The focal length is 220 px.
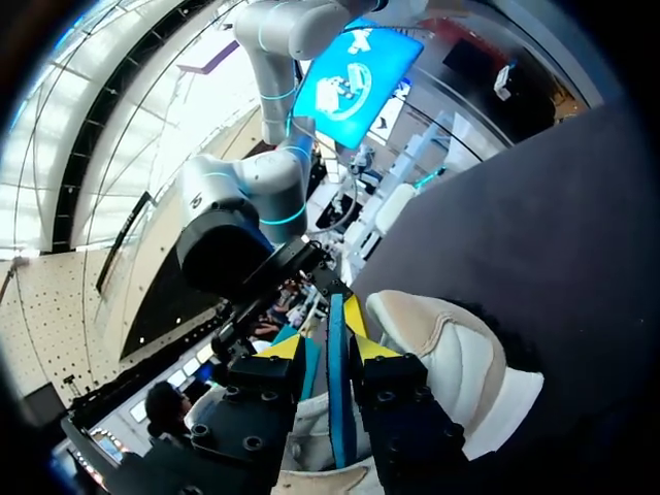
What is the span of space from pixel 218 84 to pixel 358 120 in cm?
510.5

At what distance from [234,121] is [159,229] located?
378.2 cm

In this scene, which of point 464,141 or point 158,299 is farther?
point 158,299

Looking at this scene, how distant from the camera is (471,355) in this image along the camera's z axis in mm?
74

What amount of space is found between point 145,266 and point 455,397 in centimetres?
720.9

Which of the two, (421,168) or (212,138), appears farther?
(212,138)

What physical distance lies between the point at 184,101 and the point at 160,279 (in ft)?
17.246

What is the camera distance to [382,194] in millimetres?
2031

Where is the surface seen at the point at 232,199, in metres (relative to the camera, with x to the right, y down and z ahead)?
(-0.110, -0.061, 0.229)

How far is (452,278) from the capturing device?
0.257m

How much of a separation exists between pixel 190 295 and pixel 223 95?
6.337m

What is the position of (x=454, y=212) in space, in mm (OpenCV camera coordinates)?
(244, -76, 367)

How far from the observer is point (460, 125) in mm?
1429

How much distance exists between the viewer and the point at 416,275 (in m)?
0.380

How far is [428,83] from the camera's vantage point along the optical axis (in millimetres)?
1168

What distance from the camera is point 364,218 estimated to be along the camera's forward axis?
6.682ft

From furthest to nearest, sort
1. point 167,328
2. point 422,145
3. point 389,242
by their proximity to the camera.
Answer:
point 167,328 > point 422,145 > point 389,242

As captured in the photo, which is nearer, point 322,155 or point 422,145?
point 422,145

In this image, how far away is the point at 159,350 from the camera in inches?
193.48

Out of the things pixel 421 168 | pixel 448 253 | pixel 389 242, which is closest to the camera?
pixel 448 253

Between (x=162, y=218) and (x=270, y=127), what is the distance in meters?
6.464

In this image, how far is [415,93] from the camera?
219.9 centimetres

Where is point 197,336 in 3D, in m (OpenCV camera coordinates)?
(-4.478, 2.888, 6.123)
